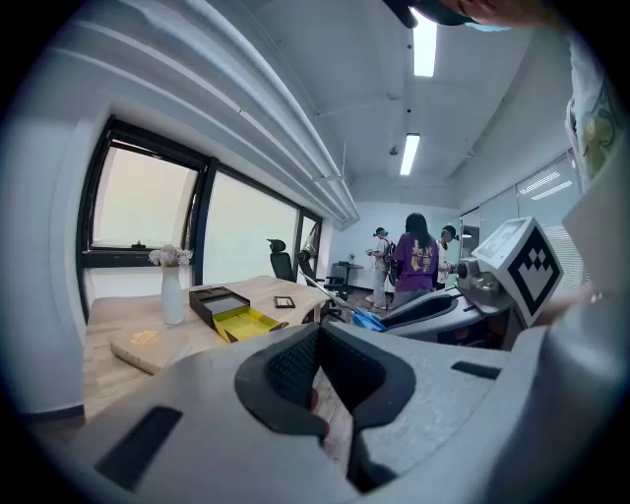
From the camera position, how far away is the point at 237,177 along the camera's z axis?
4.460 feet

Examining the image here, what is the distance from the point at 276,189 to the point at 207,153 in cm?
96.6

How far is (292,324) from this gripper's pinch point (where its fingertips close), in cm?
62.6

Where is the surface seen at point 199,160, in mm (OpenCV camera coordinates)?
(-989, -764, 945)

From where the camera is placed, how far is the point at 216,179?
118.3 centimetres

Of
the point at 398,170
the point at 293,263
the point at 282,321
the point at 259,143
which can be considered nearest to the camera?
the point at 282,321

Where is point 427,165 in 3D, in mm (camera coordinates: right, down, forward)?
(2504, -1938, 2630)

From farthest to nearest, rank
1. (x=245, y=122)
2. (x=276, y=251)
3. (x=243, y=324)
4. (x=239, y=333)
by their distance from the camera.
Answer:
(x=276, y=251)
(x=245, y=122)
(x=243, y=324)
(x=239, y=333)

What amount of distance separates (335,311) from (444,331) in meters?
2.32

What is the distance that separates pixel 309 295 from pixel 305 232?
2.12m

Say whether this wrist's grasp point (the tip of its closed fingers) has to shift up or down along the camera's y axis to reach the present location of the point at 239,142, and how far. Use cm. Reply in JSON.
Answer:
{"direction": "up", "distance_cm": 97.3}

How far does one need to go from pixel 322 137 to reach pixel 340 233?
248.3cm

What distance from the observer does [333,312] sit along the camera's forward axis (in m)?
2.22

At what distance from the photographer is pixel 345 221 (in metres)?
4.08

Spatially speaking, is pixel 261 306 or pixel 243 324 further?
pixel 261 306

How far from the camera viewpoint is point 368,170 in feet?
11.49

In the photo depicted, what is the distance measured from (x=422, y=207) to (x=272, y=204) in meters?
3.65

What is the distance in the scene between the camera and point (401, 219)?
139.68 inches

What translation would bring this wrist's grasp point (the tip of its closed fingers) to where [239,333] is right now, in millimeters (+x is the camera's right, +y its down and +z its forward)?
(-310, 268, 393)

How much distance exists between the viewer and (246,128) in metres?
0.99

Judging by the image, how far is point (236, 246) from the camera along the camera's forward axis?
1519 mm

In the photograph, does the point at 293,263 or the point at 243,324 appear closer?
the point at 243,324

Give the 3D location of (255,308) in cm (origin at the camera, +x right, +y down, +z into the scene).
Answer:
(-33.3, 31.1, 74.5)

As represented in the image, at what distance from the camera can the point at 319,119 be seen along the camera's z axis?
6.376 feet

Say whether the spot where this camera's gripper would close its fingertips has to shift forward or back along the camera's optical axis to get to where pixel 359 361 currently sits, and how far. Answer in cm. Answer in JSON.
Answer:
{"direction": "back", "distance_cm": 4.6}

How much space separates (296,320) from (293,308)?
13.5 centimetres

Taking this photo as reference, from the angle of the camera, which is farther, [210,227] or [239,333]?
[210,227]
